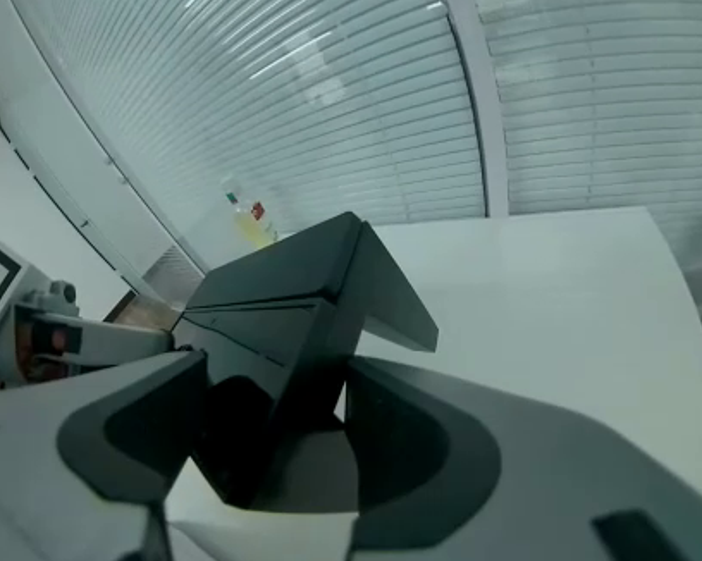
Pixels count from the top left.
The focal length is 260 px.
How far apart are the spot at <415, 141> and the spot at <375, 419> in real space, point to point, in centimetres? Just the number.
43.6
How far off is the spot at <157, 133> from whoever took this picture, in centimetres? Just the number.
50.5
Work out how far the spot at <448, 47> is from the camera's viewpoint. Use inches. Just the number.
11.1
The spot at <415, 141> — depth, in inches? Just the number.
16.2
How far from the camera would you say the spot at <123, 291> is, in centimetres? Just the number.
210.4
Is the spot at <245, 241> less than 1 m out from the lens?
Yes.
